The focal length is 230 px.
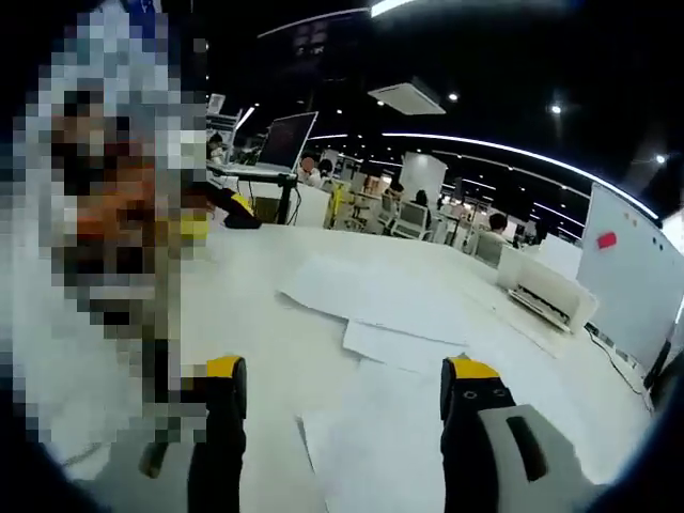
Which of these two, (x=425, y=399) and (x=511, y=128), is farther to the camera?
(x=511, y=128)

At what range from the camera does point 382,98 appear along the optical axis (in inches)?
115.68

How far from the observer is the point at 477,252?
2155 millimetres

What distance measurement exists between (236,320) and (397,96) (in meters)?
3.675

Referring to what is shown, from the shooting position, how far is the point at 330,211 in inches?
100.16

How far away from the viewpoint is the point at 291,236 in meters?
0.557

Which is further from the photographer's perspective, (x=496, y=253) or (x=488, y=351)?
(x=496, y=253)

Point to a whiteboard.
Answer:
[631, 267]

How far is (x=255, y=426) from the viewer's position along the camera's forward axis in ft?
0.390

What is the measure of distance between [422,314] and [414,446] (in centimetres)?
24.0

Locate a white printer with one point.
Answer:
(550, 294)

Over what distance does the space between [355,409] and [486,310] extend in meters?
0.421

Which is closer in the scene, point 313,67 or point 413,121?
point 313,67

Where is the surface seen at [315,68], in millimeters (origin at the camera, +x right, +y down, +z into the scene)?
(-97, -690, 592)

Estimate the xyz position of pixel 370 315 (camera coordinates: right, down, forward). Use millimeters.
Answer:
(39, 79, 306)

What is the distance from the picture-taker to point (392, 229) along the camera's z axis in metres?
3.305

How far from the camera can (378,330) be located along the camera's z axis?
10.94 inches

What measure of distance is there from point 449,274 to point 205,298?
2.041ft

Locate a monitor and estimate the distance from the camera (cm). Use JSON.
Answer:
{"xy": [283, 139], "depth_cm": 76.9}

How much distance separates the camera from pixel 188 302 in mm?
217
